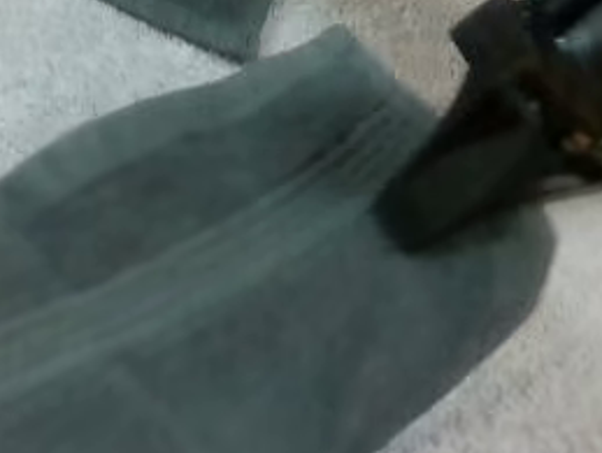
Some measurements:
Now find how far the surface at (294, 173) is from the surface at (19, 389). Roughly is fine.
Approximately 139 millimeters

Estimate how far from the lens the surface at (249, 405) is. Roughly is fine.
Approximately 445 millimeters

What distance separates the surface at (521, 333) from the camera? Roughly is fine.
Approximately 524 millimeters

Any idea how far the surface at (110, 410) is from the surface at (249, 405)? Roughly is fine.
Approximately 45 millimeters

